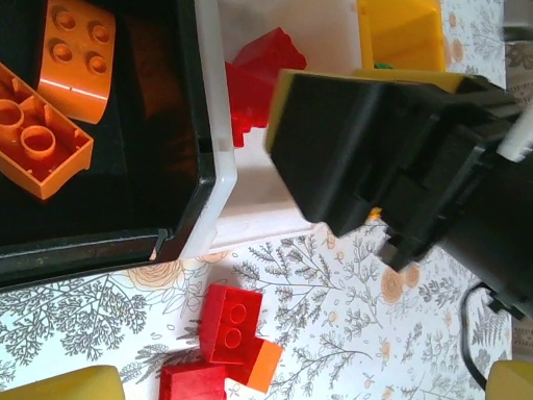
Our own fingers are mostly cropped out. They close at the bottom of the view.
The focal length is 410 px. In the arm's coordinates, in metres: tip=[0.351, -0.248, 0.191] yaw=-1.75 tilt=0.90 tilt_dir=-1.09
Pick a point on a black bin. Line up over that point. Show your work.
Black bin: pixel (66, 254)
Spot straight below the gripper: (76, 310)
Gap right in the picture ≈ -0.016 m
Gap up in the picture ≈ 0.031 m
Picture right, in the arm's axes = (cos(yaw), sin(yaw)) = (cos(-1.75), sin(-1.75)) = (-0.178, -0.984)
Picture up, in the arm's axes = (-sin(yaw), cos(yaw)) = (0.984, -0.178)
Move = gap right * picture right + gap up * picture up = -0.016 * (-0.178, -0.984) + 0.031 * (0.984, -0.178) = (0.033, 0.010) m
New position = tip + move = (0.351, -0.248) + (0.033, 0.010) = (0.384, -0.238) m
Length of the move = sqrt(0.033^2 + 0.010^2) = 0.034 m
Lined up to begin with (within 0.02 m)? 0.034 >= 0.02, so no
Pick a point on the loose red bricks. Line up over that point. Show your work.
Loose red bricks: pixel (229, 326)
Spot straight below the gripper: (76, 310)
Gap right in the picture ≈ 0.085 m
Gap up in the picture ≈ -0.017 m
Picture right, in the arm's axes = (cos(yaw), sin(yaw)) = (cos(-1.75), sin(-1.75)) = (-0.178, -0.984)
Picture up, in the arm's axes = (-sin(yaw), cos(yaw)) = (0.984, -0.178)
Move = gap right * picture right + gap up * picture up = 0.085 * (-0.178, -0.984) + (-0.017) * (0.984, -0.178) = (-0.032, -0.081) m
New position = tip + move = (0.351, -0.248) + (-0.032, -0.081) = (0.319, -0.329) m
Length of the move = sqrt((-0.032)^2 + (-0.081)^2) = 0.087 m
Lined up to begin with (within 0.02 m)? 0.087 >= 0.02, so no
